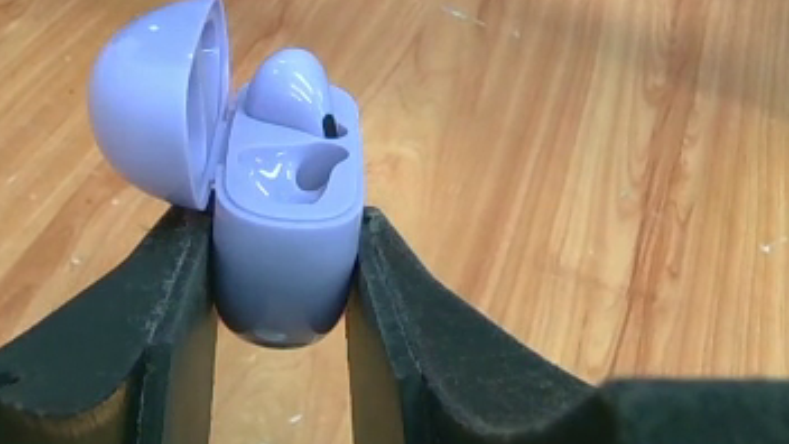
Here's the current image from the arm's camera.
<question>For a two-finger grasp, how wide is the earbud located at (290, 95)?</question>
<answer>1.3 cm</answer>
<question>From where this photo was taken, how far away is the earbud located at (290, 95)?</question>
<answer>13.3 cm</answer>
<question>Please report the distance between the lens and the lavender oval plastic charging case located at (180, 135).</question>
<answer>11.0 cm</answer>
